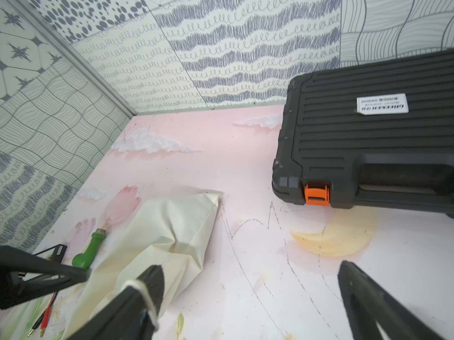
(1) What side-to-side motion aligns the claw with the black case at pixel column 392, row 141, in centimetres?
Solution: right: 20.5 centimetres
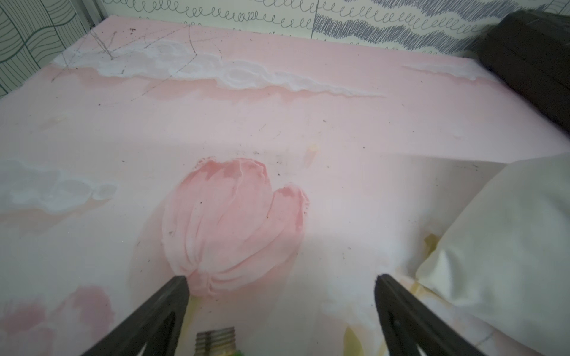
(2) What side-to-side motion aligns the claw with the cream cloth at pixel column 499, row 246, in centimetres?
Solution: right: 13.1 centimetres
